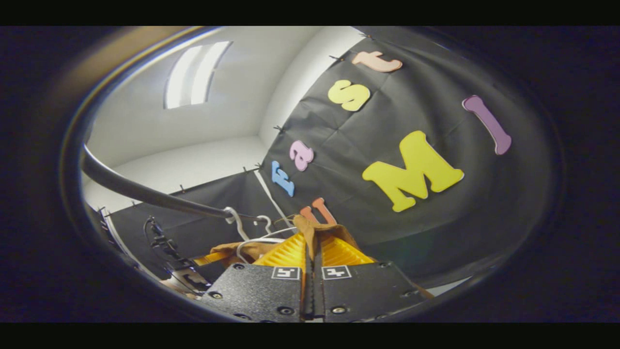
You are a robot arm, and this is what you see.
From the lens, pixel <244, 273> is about 62 mm away.
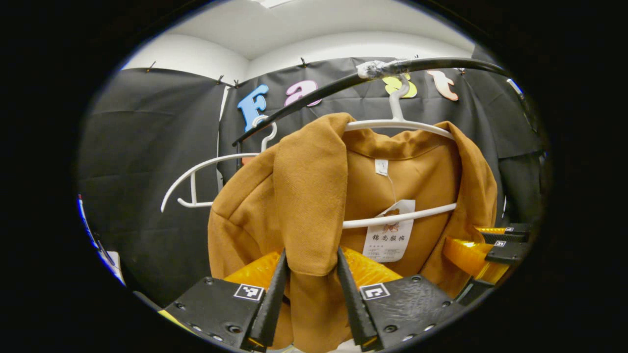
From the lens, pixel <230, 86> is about 833 mm away.
